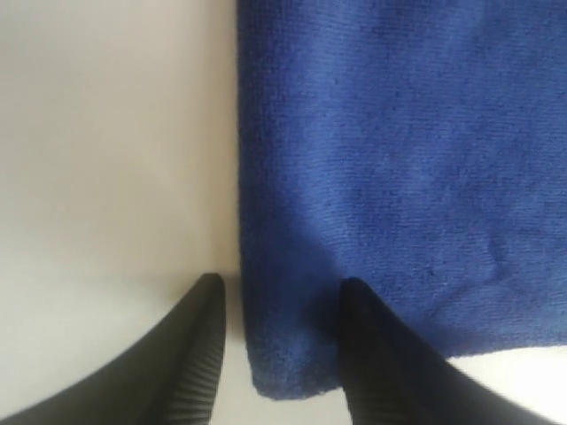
[request] Where does the blue towel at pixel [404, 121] sit, left or right, with respect to the gripper? Reply in plain English.
[reply] That's right.
[request] Looking down the gripper's axis, how far ahead of the tips is the blue towel? Reply in plain English.
[reply] Something like 2.8 centimetres.
[request] How far do you have to raise or lower the gripper, in its own frame, to point straight at the blue towel? Reply in plain English.
[reply] Nudge it 4.6 centimetres up.
